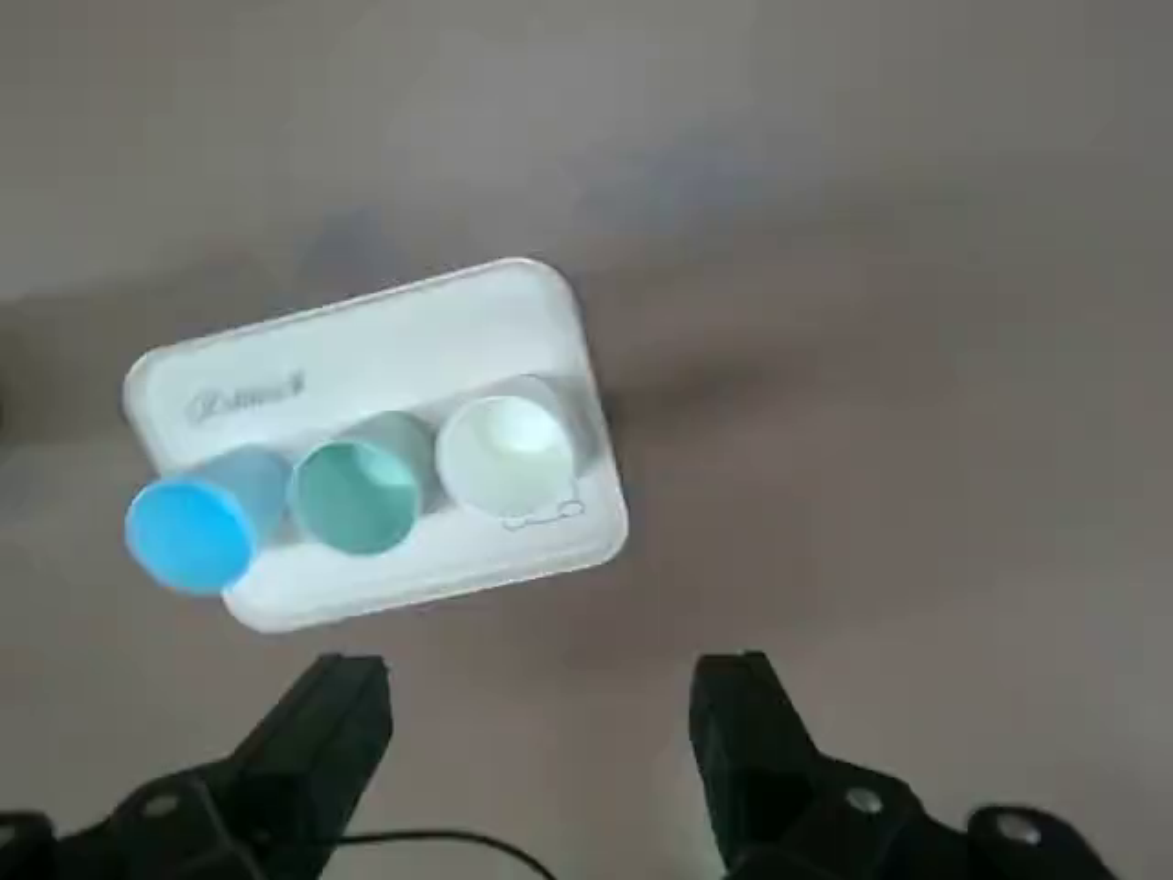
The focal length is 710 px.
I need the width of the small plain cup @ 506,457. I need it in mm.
91
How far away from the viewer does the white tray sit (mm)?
476
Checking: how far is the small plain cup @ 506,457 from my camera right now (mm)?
491
